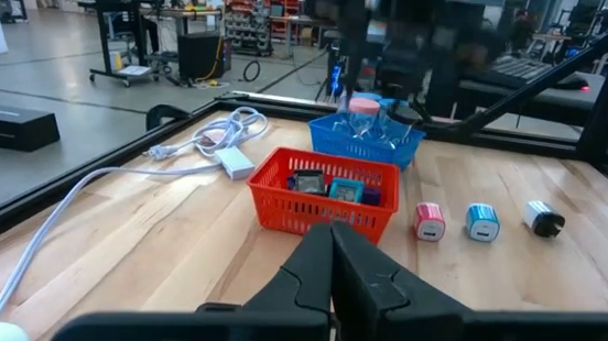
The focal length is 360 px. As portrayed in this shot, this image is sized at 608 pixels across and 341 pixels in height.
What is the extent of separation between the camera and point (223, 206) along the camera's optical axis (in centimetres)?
42.7

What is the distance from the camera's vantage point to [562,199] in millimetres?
508

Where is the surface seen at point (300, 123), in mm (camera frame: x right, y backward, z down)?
(-9, -735, -96)

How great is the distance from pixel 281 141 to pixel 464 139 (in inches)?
13.97

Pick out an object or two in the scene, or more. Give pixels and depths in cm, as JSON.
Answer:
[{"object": "pink block", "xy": [427, 220], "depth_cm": 38.2}, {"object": "blue block", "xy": [482, 222], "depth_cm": 39.1}, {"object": "white block", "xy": [542, 219], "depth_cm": 41.2}]

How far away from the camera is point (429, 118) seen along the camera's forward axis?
0.73 metres

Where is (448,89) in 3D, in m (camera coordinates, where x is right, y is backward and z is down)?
(0.395, -0.981, -0.221)

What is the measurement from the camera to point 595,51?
59.9cm

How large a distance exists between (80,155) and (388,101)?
2.60m

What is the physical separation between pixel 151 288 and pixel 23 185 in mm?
2338

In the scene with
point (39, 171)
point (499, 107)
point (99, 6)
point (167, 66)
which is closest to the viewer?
point (499, 107)

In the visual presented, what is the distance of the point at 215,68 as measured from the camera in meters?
4.50

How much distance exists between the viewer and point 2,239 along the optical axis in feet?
1.12

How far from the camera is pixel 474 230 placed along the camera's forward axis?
39.8 cm

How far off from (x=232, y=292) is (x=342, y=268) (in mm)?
246

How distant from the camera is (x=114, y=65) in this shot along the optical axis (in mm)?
4196

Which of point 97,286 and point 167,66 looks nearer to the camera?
point 97,286

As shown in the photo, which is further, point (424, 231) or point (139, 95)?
point (139, 95)
